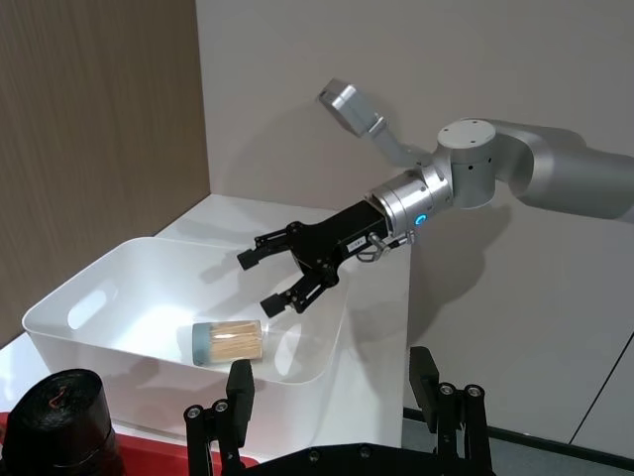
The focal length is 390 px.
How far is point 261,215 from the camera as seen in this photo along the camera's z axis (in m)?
0.875

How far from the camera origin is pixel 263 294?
1.713 ft

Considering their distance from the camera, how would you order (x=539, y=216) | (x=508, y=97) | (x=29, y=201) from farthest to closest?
(x=539, y=216) > (x=508, y=97) > (x=29, y=201)

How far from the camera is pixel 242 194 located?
37.43 inches

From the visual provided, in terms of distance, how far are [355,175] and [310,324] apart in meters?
0.437

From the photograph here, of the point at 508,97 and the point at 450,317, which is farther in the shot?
the point at 450,317

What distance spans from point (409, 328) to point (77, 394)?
90.5cm

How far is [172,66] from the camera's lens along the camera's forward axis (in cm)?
74.2

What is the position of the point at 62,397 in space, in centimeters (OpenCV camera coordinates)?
(-15.6, 10.0, 23.6)

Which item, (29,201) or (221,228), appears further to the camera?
(221,228)

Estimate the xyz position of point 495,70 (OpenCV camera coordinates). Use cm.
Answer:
(32.9, -30.2, 71.9)

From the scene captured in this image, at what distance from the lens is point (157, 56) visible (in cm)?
69.3

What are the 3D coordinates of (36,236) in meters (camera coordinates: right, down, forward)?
(-0.376, 0.003, 0.514)

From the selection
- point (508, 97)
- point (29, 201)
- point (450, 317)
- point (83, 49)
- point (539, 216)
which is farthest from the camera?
point (450, 317)

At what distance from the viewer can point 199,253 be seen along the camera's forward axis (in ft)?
1.693

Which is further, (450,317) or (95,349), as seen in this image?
(450,317)

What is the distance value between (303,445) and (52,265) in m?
0.431

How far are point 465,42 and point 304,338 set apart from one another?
1.961 feet

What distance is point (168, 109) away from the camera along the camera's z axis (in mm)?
752

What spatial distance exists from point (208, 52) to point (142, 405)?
706 mm

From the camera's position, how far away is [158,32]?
0.687 m

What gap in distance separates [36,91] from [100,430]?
1.453 ft

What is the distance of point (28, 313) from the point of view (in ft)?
1.224
